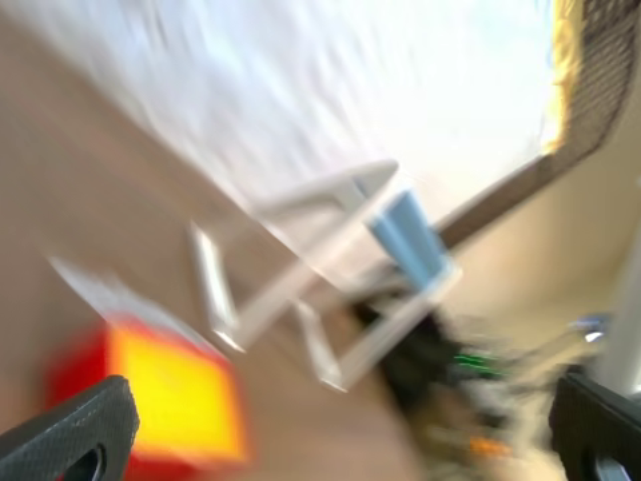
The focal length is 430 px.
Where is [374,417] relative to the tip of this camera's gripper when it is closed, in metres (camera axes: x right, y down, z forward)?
(0.106, 0.317, 0.761)

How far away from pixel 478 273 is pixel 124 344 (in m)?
1.980

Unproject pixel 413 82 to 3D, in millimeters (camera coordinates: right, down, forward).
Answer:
(166, -281, 765)

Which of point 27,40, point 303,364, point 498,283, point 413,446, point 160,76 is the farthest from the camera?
point 498,283

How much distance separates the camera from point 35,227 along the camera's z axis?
13.50 inches

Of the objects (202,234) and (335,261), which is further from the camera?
(335,261)

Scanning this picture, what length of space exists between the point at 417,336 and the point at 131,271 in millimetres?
973

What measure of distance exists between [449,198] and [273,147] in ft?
1.754

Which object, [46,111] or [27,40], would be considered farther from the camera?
[27,40]

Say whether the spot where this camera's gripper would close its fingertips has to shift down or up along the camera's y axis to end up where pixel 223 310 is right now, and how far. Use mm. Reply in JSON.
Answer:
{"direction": "down", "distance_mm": 46}

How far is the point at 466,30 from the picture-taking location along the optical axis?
0.724 metres

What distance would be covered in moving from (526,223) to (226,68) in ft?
5.574

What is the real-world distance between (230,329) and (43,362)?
0.223 metres

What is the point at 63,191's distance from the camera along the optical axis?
0.395 m

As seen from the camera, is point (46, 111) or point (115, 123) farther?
point (115, 123)

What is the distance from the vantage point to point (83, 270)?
36.3 centimetres

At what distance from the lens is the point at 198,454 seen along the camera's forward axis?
27.8cm

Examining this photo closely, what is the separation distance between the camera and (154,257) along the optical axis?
1.541ft

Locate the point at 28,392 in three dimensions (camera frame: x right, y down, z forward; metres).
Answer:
(-0.177, 0.092, 0.266)

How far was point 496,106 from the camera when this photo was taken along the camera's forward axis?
89.6 centimetres

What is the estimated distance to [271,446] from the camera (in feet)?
1.544

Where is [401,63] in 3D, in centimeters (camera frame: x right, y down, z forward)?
(13.7, -29.8, 72.6)

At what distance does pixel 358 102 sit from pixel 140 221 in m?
0.437

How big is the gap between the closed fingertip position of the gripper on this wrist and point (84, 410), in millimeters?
50

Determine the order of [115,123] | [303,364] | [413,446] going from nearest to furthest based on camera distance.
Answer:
[115,123] → [303,364] → [413,446]

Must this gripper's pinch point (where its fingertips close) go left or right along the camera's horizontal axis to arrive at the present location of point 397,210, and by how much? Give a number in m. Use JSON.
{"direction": "right", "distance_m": 0.093}

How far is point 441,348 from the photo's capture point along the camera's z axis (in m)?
1.228
